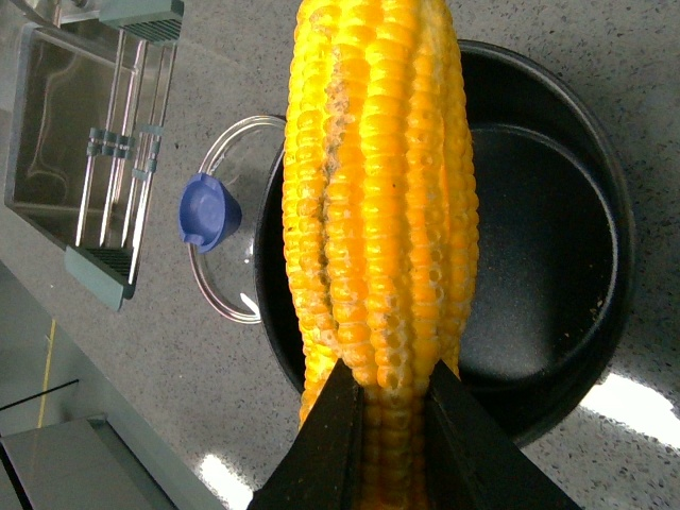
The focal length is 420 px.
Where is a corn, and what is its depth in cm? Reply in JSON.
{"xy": [380, 218], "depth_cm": 8.3}
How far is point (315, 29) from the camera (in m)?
0.091
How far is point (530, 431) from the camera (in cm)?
13.3
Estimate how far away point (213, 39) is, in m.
0.395
